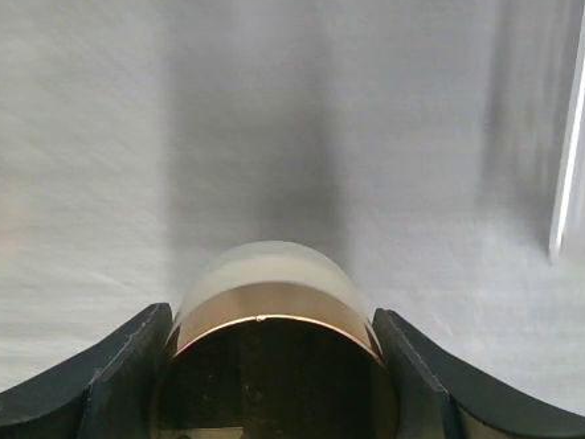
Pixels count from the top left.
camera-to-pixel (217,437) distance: 10.8 cm
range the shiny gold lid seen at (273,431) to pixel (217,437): 1.2 cm
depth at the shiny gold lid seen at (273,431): 10.8 cm
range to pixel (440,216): 18.1 cm
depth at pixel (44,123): 18.4 cm
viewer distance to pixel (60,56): 17.9 cm
